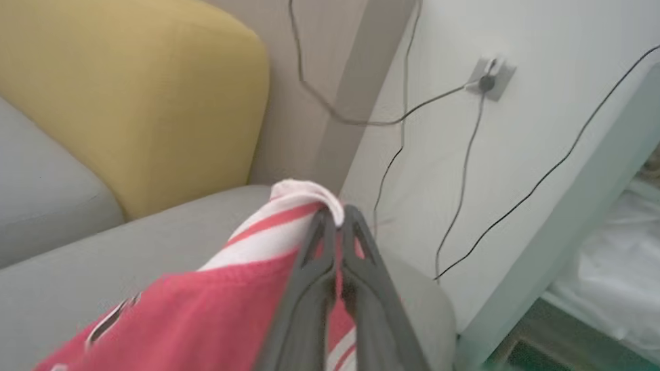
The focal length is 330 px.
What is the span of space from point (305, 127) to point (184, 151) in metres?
0.273

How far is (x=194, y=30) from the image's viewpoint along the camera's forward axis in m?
0.589

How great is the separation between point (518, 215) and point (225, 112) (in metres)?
0.765

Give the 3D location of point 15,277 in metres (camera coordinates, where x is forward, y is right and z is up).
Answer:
(0.370, -0.362, -0.106)

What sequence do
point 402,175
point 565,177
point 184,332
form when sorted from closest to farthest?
1. point 184,332
2. point 565,177
3. point 402,175

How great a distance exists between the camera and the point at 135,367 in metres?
0.106

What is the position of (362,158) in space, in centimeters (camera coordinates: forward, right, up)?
(101.0, 10.1, 8.5)

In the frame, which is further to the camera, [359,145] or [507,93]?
[359,145]

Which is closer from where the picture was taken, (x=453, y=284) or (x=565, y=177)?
(x=565, y=177)

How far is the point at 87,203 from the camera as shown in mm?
583

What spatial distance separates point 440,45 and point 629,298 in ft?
2.208

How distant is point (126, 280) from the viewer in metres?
0.405

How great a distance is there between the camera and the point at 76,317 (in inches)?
13.49

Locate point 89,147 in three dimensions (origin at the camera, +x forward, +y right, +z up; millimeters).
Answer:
(675, -493, 79)

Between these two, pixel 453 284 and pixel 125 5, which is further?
pixel 453 284

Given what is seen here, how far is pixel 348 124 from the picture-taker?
0.854 meters

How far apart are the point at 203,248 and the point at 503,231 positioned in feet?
2.483

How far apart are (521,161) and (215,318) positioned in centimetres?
87.9

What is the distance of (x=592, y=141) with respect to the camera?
2.391ft

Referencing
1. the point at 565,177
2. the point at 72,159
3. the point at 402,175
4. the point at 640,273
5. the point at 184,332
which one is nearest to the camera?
the point at 184,332

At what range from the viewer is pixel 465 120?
0.846 m

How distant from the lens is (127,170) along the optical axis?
0.637 metres

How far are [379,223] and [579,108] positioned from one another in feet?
1.951
